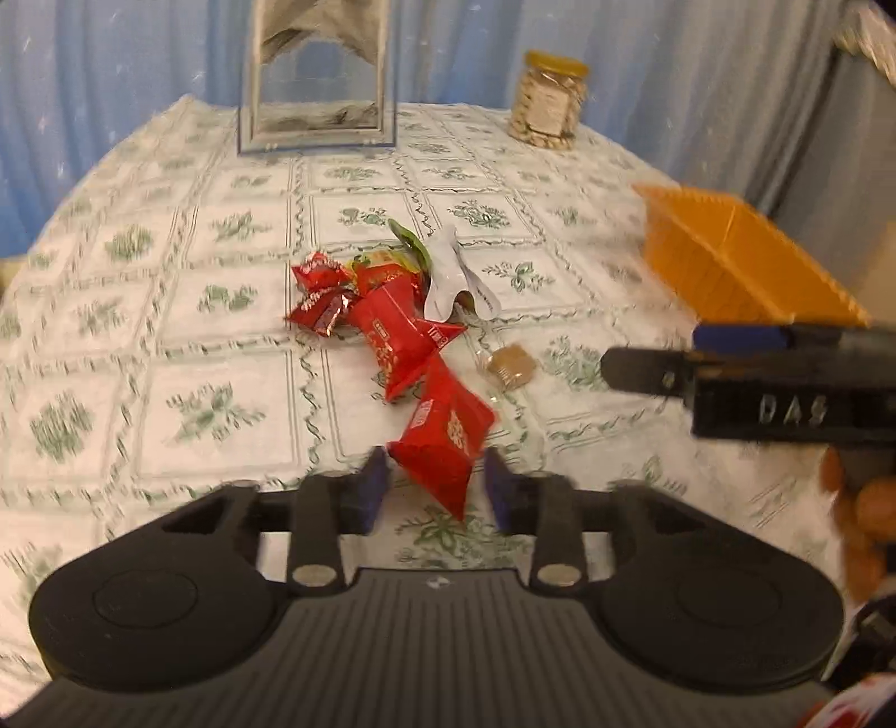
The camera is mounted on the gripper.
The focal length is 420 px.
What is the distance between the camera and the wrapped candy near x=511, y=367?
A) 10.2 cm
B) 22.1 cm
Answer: B)
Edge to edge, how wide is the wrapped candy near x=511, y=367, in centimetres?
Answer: 2.5 cm
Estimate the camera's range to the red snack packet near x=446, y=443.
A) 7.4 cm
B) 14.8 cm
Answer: B)
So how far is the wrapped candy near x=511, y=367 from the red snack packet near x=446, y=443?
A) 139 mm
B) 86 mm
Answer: B)
